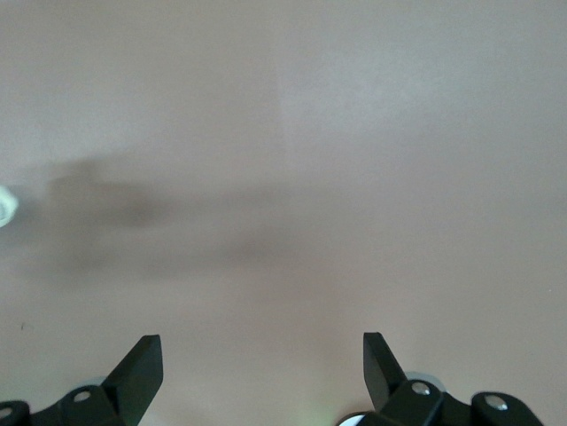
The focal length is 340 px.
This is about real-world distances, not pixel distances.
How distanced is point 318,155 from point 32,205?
1.754 feet

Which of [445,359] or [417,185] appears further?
[445,359]

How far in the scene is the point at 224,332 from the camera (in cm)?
66.3

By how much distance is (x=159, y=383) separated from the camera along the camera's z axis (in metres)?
0.161

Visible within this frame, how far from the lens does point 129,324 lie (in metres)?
0.674

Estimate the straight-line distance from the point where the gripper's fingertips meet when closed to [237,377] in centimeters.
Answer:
59.3

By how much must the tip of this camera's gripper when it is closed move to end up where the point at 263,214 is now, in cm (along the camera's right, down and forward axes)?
(-2.8, -6.0, 43.8)

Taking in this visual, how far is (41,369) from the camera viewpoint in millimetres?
715

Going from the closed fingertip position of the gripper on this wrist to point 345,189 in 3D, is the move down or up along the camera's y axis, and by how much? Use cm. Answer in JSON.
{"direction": "up", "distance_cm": 10.2}

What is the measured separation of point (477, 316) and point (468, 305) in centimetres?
2.8

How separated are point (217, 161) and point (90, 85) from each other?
0.808 ft

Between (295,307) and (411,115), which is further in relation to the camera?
(295,307)

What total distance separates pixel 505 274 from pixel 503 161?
0.198m

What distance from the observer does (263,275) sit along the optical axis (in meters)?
0.629

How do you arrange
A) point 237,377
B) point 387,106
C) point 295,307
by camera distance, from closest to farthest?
point 387,106, point 295,307, point 237,377

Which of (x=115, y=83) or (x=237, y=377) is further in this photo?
(x=237, y=377)

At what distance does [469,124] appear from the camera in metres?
0.542

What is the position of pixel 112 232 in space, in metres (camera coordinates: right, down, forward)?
(-0.320, 0.034, 0.631)

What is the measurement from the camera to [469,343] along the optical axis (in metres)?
0.630

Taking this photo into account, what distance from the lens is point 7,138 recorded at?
60.3 centimetres

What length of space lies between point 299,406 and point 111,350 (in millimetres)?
401

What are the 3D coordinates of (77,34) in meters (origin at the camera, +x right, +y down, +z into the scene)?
(-0.340, -0.294, 0.554)

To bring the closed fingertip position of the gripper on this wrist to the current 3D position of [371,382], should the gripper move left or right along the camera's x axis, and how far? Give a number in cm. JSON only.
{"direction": "right", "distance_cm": 4.4}

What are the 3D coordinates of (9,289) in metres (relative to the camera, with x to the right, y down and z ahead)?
(-0.549, 0.150, 0.675)

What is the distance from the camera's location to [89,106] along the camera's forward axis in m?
0.579

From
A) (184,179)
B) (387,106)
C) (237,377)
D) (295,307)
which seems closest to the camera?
(387,106)

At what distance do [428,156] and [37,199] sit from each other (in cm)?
69.8
